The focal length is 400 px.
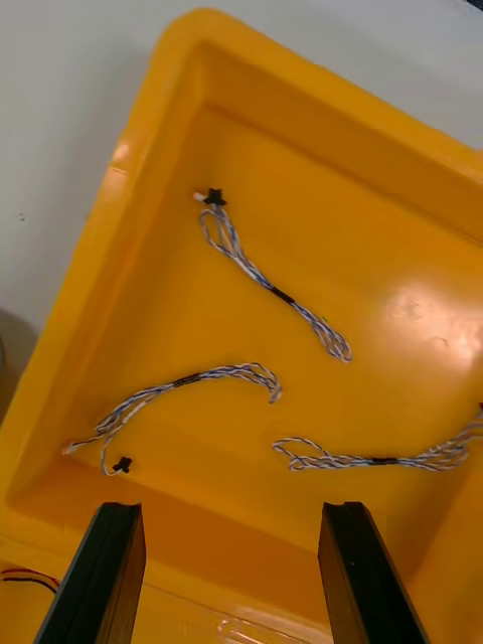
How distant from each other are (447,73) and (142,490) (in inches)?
14.49

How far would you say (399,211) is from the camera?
280mm

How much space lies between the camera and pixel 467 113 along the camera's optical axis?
0.28 meters

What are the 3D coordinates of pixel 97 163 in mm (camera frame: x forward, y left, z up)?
(265, 91, 106)

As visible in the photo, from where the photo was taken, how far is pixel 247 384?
0.947 feet

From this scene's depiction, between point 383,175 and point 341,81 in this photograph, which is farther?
point 383,175

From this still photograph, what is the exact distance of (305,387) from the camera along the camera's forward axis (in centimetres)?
29.2

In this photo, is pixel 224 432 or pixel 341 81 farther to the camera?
pixel 224 432

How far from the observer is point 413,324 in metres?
0.29

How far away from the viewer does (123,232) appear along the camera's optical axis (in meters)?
0.22

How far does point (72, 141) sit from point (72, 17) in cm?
7.6

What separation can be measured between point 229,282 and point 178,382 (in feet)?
0.26

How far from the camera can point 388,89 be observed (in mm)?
272

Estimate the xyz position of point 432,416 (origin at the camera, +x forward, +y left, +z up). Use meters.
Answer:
(0.302, -0.152, -0.072)

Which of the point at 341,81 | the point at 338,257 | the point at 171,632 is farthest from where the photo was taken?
the point at 171,632

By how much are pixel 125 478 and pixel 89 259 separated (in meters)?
0.17

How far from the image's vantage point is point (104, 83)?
0.26m

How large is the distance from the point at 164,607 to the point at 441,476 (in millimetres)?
224

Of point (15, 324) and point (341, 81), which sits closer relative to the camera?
point (341, 81)

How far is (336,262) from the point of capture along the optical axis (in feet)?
0.92

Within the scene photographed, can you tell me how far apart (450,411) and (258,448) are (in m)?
0.15

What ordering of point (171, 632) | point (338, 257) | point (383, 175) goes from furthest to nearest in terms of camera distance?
point (171, 632) → point (338, 257) → point (383, 175)

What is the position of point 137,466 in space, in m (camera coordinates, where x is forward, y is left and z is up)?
(0.293, 0.071, -0.107)
